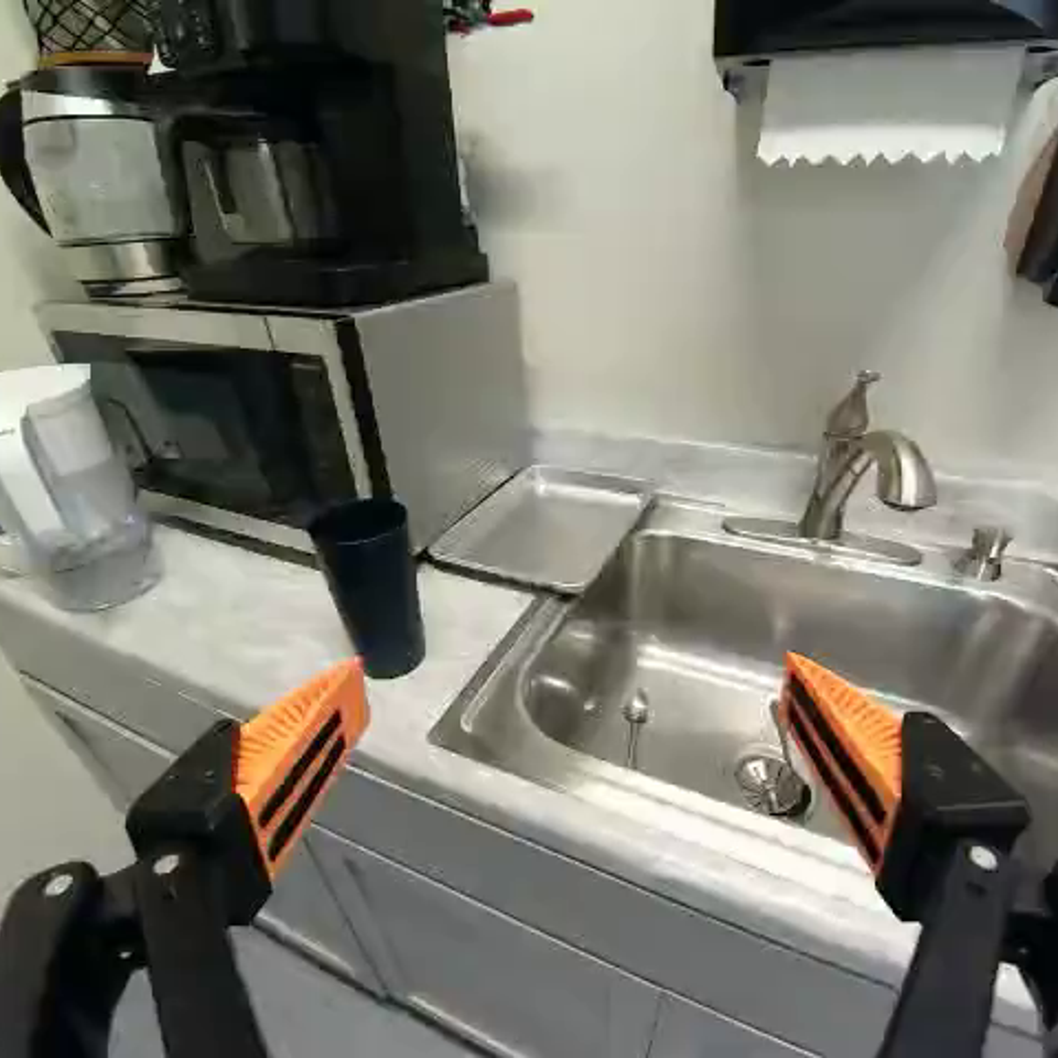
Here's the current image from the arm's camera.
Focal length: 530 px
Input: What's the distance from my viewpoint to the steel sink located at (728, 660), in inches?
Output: About 32 in.
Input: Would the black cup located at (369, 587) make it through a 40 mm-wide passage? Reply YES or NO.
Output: NO.
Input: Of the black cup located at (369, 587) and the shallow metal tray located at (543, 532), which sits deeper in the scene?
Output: The shallow metal tray.
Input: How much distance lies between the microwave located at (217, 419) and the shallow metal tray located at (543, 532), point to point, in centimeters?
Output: About 43 cm.
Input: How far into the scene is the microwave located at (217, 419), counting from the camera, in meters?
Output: About 0.63 m.
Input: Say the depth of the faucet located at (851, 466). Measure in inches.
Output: About 25 in.
